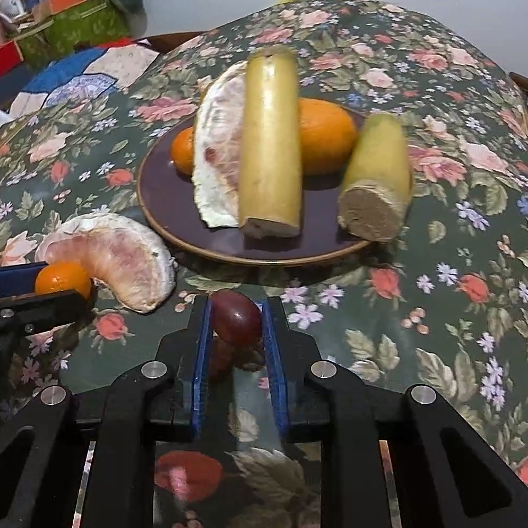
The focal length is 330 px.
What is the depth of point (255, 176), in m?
0.163
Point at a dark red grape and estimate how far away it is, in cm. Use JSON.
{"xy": [237, 316], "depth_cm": 11.4}
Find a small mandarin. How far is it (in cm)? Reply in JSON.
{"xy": [63, 277], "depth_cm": 16.4}
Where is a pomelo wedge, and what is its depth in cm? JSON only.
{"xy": [219, 153], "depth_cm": 19.5}
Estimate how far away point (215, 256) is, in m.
0.168
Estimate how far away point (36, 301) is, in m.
0.136
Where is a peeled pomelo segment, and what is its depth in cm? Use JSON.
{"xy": [121, 256], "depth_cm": 18.3}
